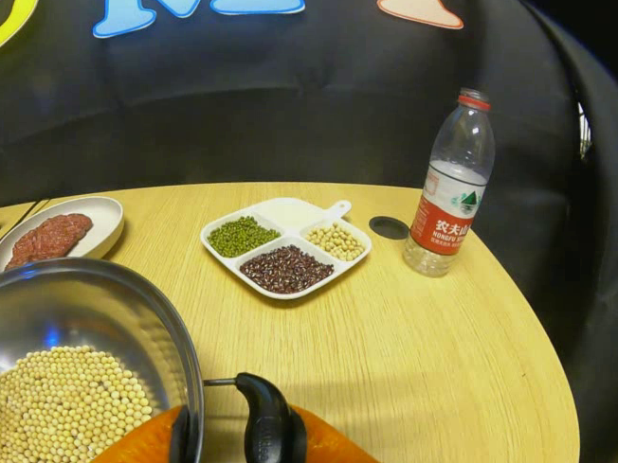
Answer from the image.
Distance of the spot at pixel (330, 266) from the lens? The camera is 0.305 metres from the spot at pixel (330, 266).
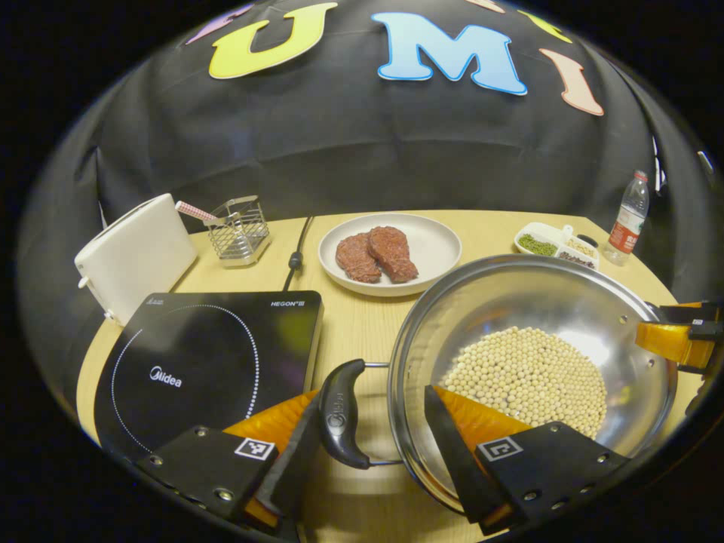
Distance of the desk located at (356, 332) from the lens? The camera is 0.265 metres from the desk located at (356, 332).
